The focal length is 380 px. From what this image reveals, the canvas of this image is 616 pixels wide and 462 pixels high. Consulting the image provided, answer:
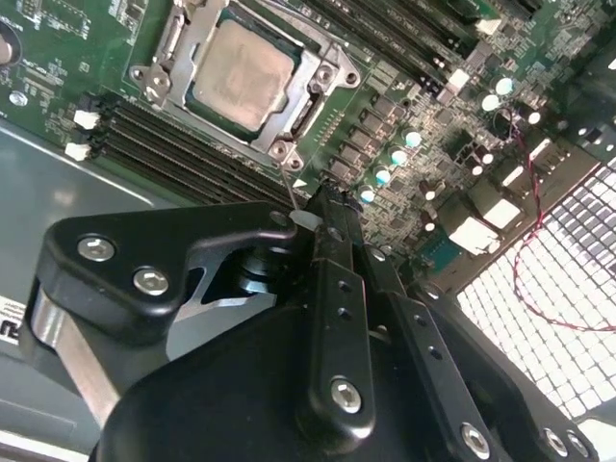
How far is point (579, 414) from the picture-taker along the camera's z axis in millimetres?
139

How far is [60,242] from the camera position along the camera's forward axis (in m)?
0.068

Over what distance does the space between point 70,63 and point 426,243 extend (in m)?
0.226

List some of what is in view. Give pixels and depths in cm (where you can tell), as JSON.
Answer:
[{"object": "thin wire rod", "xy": [287, 182]}, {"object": "cpu cover", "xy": [178, 49], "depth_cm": 18.2}]

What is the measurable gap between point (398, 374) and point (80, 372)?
6.1 cm

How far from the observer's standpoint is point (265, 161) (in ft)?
0.717

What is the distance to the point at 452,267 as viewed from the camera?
0.236 m

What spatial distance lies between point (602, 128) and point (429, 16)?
9.7 cm

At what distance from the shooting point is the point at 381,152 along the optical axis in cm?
21.5

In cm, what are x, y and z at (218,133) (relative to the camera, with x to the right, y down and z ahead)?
(-4.8, -5.3, 20.9)

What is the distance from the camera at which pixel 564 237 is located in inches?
7.05

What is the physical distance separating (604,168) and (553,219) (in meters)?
0.031

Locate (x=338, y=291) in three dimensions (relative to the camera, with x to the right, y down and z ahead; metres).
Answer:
(0.007, 0.014, 0.089)

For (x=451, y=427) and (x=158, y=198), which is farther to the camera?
(x=158, y=198)

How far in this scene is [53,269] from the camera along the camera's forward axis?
66 mm

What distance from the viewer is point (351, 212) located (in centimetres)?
14.7

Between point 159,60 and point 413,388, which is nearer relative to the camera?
point 413,388

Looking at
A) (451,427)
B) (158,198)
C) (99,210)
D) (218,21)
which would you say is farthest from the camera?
(158,198)
